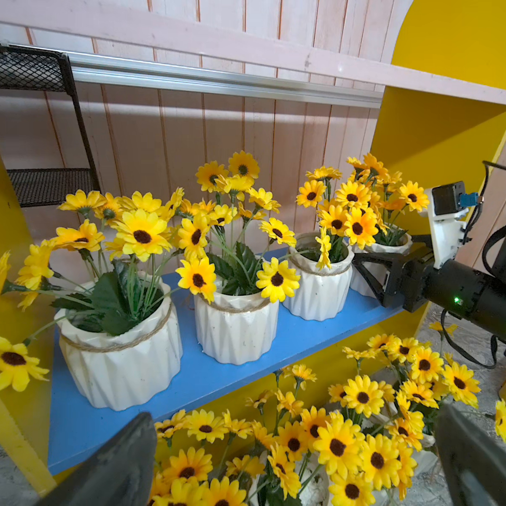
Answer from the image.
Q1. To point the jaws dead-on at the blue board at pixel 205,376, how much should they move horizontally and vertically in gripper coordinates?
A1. left by 9.0 centimetres / down by 13.8 centimetres

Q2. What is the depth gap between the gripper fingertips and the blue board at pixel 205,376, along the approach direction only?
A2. 14.0 centimetres

